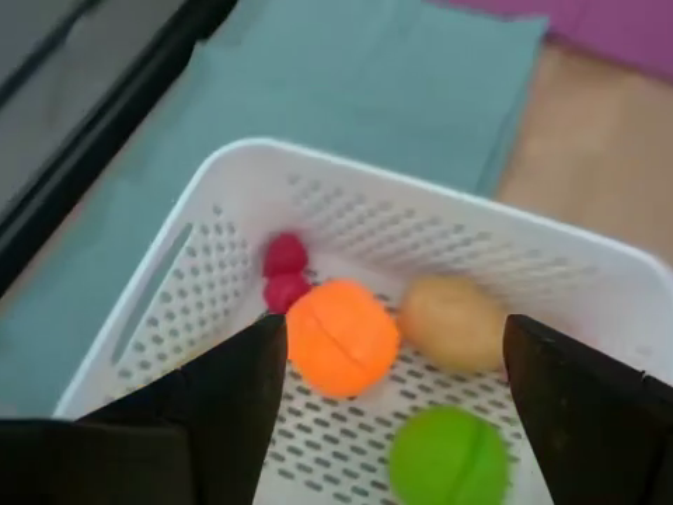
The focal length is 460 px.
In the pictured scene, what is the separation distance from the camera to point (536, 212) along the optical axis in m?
0.267

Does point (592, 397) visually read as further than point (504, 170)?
No

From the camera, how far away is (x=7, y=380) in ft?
0.819

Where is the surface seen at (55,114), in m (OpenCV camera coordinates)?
(-0.221, -0.109, 0.366)

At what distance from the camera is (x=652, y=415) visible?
0.058 m

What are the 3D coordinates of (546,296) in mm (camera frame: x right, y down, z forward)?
(99, 21, 209)

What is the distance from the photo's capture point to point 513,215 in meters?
0.172

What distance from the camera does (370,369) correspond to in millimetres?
192

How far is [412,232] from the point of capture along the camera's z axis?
0.683 ft

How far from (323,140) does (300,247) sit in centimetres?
8.3

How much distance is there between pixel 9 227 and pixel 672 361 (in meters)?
0.329

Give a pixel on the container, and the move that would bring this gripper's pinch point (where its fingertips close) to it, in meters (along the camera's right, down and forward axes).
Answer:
(368,211), offset (-0.001, -0.039, 0.099)

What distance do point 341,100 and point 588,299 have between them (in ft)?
0.659

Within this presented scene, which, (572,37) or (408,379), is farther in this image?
(572,37)

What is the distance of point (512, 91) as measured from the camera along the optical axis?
0.299 m

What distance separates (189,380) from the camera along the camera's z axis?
0.071 metres

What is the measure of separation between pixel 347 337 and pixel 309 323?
0.018m

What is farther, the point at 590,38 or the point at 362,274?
the point at 590,38
